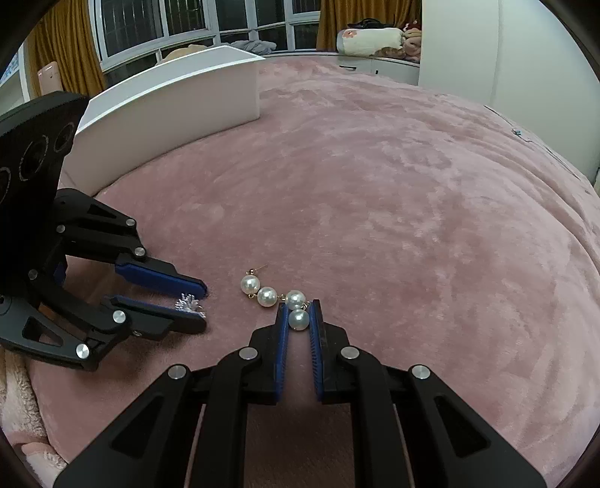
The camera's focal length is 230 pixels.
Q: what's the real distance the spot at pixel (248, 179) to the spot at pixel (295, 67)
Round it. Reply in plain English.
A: 51 centimeters
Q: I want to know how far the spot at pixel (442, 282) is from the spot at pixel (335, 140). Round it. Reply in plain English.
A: My estimate is 18 centimeters.
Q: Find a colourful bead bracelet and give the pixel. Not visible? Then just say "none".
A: none
